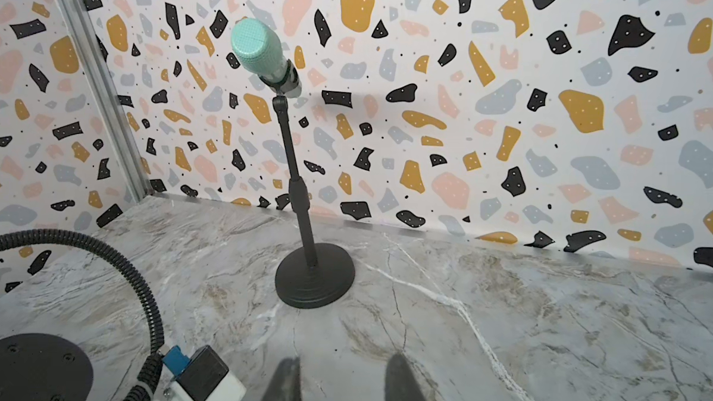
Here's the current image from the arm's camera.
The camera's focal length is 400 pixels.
The mint-green microphone at 258,52: left or right of the hand? -> Left
What forward distance along the tool axis separates the fingertips from the mint-green microphone at 258,52? Roughly is fine. -> 309mm
